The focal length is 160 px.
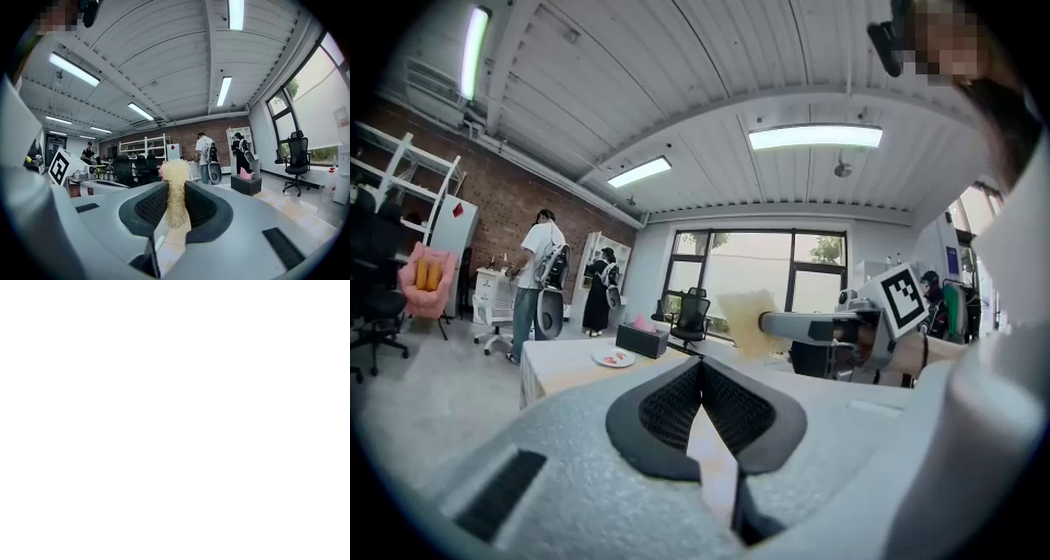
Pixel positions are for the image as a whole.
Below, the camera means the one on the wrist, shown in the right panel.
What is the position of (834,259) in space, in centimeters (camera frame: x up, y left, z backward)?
(28.1, -234.3, -243.0)

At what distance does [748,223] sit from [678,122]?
2170mm

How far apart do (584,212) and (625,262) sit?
1.507 m

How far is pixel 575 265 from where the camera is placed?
303.6 cm

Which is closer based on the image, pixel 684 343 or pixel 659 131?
pixel 659 131

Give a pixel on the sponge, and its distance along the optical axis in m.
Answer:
(743,322), 0.185 m

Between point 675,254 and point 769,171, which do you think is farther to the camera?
point 675,254

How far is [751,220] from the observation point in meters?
2.993

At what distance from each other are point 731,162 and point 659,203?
6.817 ft

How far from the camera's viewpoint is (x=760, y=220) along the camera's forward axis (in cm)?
291.0

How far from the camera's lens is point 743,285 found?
10.099 ft

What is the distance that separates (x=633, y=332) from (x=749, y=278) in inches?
105.81

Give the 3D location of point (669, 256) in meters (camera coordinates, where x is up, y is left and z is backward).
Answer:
(0.474, 0.736, -3.990)

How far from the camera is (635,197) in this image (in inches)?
134.99

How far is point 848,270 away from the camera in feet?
7.213

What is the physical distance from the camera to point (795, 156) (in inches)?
64.31

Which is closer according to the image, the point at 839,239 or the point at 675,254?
the point at 839,239

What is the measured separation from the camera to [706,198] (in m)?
3.092
